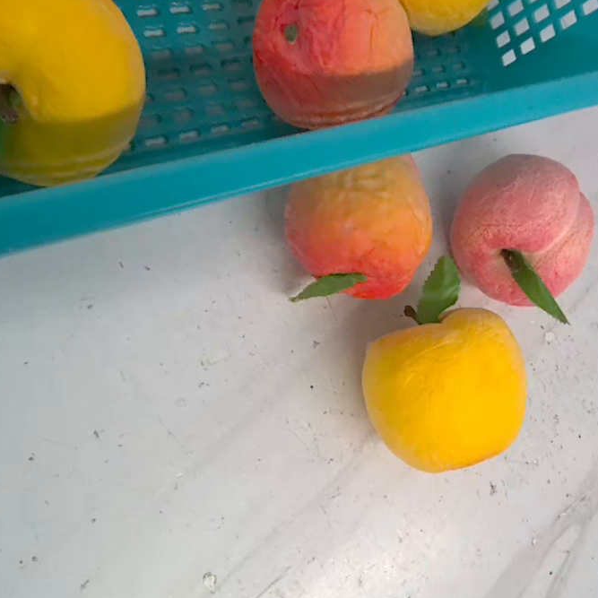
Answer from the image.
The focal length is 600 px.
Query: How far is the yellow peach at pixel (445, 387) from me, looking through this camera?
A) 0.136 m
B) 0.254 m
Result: B
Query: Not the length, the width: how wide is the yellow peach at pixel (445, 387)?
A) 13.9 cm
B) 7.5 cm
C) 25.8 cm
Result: B
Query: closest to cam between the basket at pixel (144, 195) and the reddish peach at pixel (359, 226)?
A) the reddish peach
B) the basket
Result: B
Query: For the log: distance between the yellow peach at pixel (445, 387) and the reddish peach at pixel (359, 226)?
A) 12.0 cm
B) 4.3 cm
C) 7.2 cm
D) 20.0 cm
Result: C
